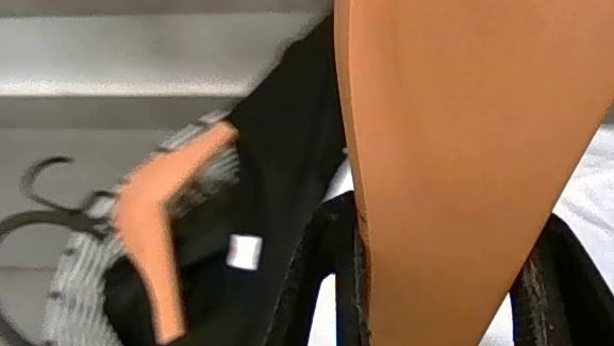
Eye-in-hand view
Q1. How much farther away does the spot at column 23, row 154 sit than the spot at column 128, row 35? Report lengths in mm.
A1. Approximately 151 millimetres.

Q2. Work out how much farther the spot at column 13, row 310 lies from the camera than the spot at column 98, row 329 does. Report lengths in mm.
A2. Just about 356 millimetres.

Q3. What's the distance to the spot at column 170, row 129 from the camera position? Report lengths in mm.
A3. That's 1051 millimetres.

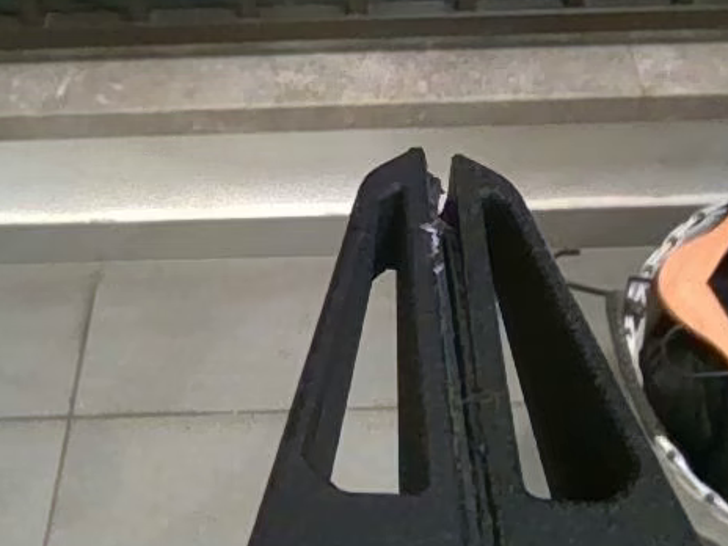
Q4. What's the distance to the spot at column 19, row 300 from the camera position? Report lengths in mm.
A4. That's 1323 millimetres.

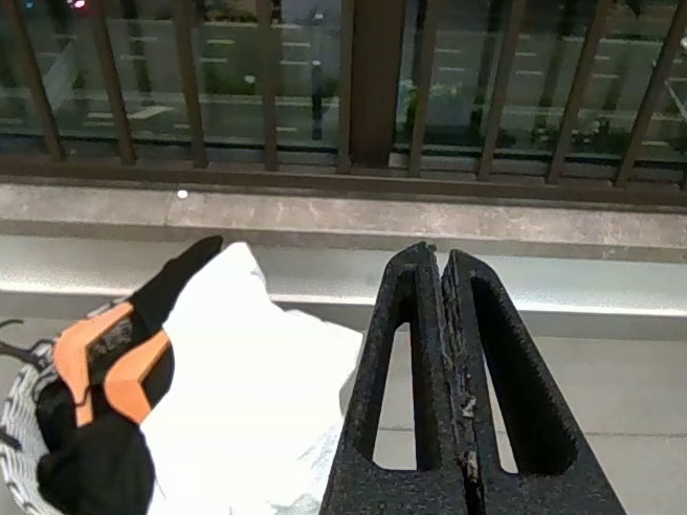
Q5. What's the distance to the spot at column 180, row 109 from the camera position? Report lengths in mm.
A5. That's 1195 millimetres.

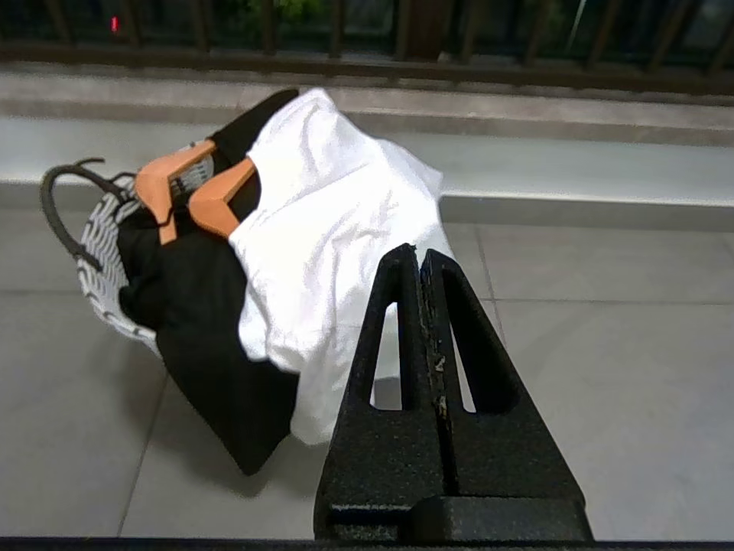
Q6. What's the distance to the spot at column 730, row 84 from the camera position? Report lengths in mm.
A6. That's 966 millimetres.

